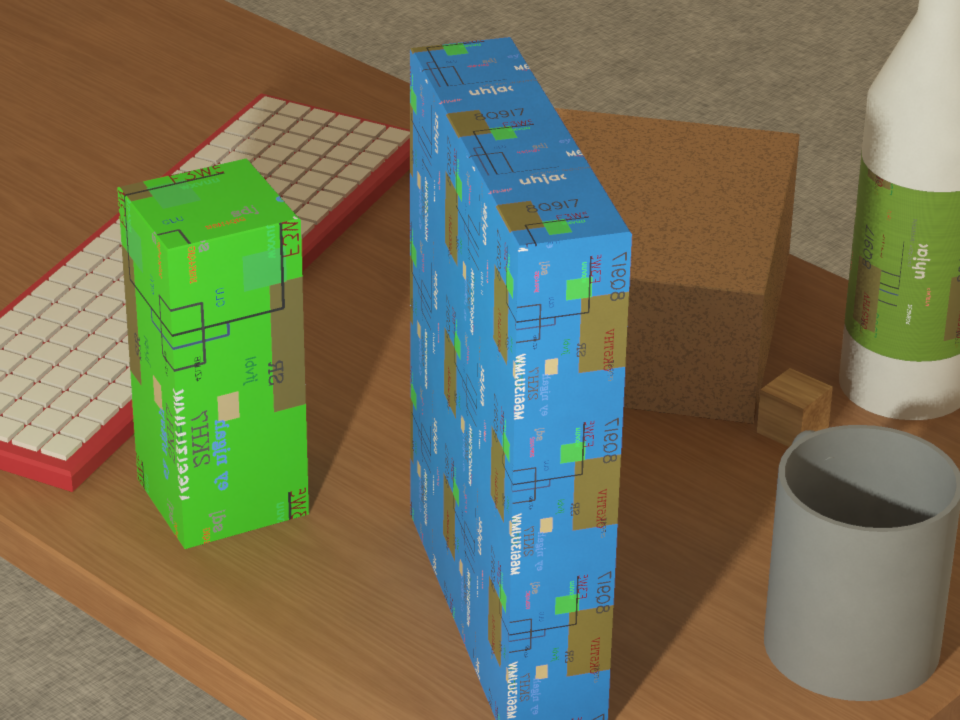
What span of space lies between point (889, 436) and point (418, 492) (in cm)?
25.3

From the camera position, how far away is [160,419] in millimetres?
1434

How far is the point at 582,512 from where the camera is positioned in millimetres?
1258

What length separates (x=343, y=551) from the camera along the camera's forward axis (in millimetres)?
1453

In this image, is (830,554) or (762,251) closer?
(830,554)

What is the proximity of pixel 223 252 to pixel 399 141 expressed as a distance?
446 mm

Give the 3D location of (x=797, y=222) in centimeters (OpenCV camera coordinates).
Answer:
(37.9, -16.4, 326.6)

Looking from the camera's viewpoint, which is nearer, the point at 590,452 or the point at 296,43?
the point at 590,452

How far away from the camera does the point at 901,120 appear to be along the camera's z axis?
146.8 cm

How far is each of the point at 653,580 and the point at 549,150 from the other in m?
0.293

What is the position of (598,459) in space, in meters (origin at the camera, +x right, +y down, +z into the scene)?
(0.054, 0.045, 1.244)

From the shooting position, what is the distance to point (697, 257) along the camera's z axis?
1.541 metres

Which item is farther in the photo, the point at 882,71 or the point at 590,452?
the point at 882,71

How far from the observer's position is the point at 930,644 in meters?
1.356

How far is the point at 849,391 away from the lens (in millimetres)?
1579

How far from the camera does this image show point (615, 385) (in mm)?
1223

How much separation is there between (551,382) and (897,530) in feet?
0.660

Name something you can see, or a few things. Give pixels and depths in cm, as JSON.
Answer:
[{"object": "block", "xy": [793, 406], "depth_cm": 152.4}]
